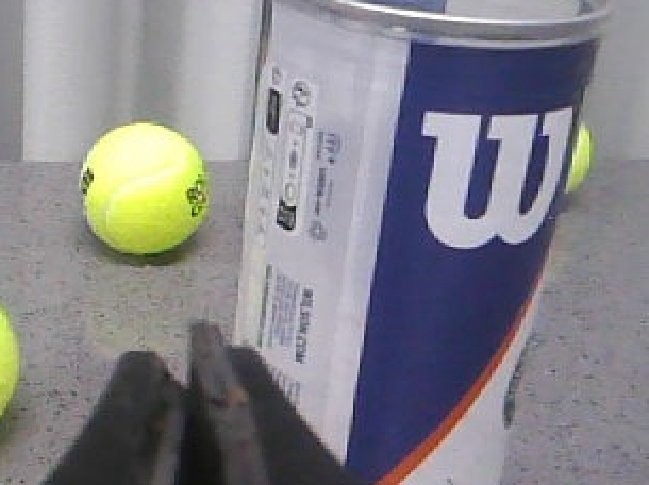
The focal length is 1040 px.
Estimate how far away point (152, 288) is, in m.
0.52
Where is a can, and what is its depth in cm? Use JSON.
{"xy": [424, 67], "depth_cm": 20.4}
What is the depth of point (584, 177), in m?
0.62
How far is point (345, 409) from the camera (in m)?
0.24
